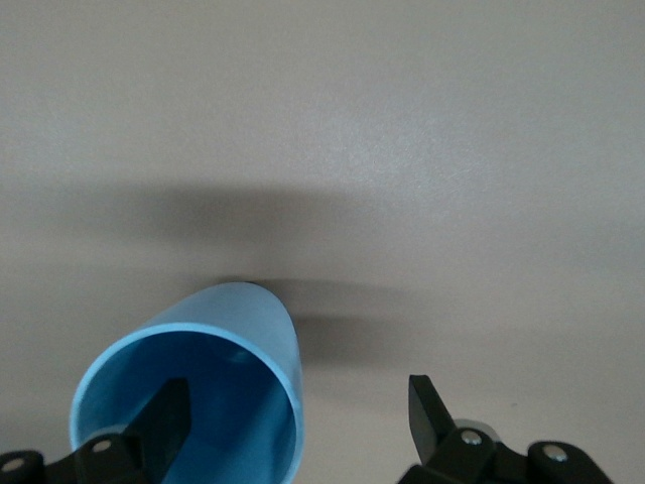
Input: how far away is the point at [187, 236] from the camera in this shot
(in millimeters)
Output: 223 mm
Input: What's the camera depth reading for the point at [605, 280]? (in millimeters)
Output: 229 mm
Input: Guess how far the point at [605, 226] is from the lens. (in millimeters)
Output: 224 mm
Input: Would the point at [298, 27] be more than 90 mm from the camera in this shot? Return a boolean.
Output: True
